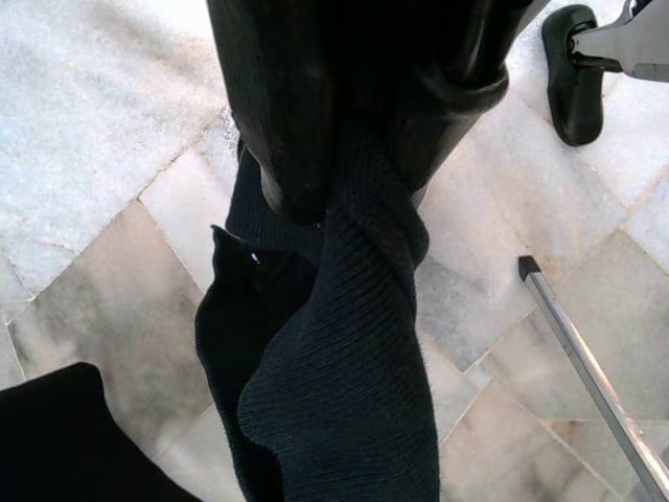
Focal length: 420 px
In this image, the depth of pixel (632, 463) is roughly 44 centimeters.
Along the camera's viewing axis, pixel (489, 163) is 63 centimeters out.
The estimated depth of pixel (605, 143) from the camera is 63 centimeters.
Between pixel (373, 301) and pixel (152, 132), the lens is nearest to pixel (373, 301).
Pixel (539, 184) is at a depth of 64 centimeters.
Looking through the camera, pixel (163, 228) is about 64 centimeters away.
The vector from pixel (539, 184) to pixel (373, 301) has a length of 66 centimeters.
